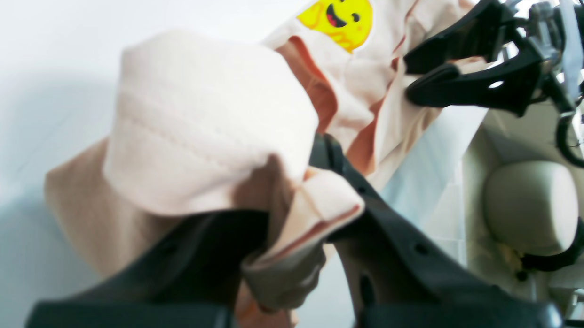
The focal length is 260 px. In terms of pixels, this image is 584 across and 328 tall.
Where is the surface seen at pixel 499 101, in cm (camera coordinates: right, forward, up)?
(17.5, 20.9, 5.3)

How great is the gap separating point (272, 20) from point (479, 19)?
0.191 metres

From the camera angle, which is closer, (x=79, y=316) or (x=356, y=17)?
(x=79, y=316)

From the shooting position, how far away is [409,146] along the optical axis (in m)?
0.257

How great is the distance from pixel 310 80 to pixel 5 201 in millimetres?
190

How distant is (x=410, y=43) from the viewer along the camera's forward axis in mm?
263

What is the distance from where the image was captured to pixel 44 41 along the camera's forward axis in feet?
0.453

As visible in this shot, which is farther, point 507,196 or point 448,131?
point 507,196

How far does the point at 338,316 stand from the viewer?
0.688 ft

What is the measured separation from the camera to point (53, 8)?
144mm

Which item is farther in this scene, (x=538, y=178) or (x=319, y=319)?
(x=538, y=178)

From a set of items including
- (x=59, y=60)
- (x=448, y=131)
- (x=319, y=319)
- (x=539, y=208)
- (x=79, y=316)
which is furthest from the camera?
(x=539, y=208)

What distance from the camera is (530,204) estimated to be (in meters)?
1.218

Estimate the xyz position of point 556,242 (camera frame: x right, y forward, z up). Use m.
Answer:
(1.284, 1.177, -0.383)

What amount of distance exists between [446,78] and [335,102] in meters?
0.105

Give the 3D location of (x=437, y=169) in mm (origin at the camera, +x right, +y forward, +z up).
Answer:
(161, 277, -6)

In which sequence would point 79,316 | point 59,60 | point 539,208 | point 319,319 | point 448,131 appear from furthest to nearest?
point 539,208, point 448,131, point 319,319, point 59,60, point 79,316

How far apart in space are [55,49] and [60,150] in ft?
0.181

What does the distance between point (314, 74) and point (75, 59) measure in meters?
0.148

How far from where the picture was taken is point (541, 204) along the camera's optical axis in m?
1.190

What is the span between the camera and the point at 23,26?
0.445 feet

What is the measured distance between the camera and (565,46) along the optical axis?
19.4 centimetres

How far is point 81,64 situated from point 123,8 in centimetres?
4.5
